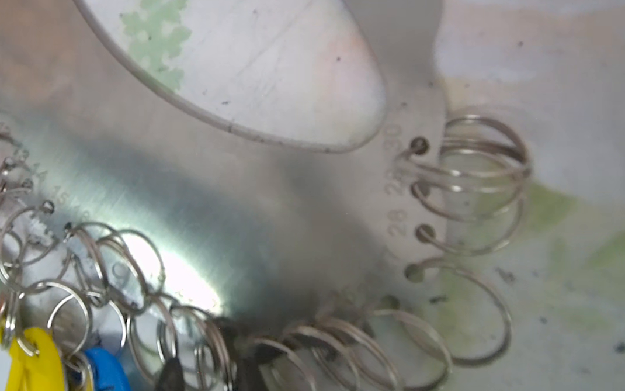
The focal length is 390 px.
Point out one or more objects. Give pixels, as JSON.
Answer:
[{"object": "split ring", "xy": [214, 381]}]

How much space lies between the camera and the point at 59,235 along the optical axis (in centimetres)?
10.7

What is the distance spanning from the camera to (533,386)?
0.11 meters

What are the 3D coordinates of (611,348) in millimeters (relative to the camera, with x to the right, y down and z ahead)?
(63, 31, 112)

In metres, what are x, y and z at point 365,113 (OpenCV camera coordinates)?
(0.012, -0.020, 0.107)

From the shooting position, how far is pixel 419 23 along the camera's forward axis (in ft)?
0.34

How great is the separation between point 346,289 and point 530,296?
0.135 ft

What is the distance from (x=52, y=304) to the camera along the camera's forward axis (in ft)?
0.36

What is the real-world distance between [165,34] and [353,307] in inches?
3.43

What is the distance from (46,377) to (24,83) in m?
0.08

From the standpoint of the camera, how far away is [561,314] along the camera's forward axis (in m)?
0.11

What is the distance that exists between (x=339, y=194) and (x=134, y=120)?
0.06 m

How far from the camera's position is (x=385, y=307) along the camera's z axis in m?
0.11

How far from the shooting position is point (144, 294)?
110 mm

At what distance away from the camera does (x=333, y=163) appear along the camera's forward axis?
0.11 meters
